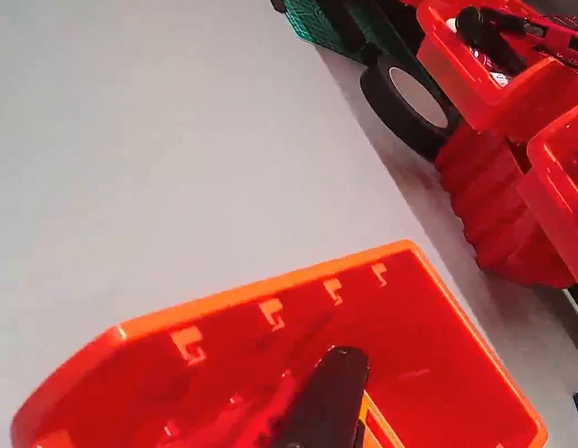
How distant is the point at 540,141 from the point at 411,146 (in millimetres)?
192

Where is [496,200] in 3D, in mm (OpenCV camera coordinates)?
(169, -25, 437)

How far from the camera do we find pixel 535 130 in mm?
401

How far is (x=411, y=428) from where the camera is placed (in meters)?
0.231

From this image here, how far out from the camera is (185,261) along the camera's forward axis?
0.253 meters

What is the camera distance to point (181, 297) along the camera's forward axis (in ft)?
0.784

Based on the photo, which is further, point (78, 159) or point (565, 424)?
point (565, 424)

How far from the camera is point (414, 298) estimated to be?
0.221 metres

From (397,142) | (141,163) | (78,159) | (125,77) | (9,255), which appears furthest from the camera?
(397,142)

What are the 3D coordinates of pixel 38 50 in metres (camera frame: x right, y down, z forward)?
(-0.127, -0.089, 0.292)

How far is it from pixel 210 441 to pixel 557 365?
0.342 meters

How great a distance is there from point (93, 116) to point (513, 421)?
24.2 cm

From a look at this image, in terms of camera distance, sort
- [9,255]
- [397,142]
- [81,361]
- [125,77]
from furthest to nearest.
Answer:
[397,142]
[125,77]
[9,255]
[81,361]

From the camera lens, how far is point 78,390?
0.430 feet

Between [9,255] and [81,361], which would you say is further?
[9,255]

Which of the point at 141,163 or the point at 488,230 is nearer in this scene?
the point at 141,163

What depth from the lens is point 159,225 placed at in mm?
260

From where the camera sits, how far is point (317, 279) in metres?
0.177

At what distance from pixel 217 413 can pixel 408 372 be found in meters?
0.088

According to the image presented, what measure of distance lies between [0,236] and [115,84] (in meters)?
0.129

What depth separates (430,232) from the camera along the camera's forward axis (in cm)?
42.6

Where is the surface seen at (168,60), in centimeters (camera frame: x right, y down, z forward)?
(-7.5, -10.1, 35.7)

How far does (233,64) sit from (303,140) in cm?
7.2
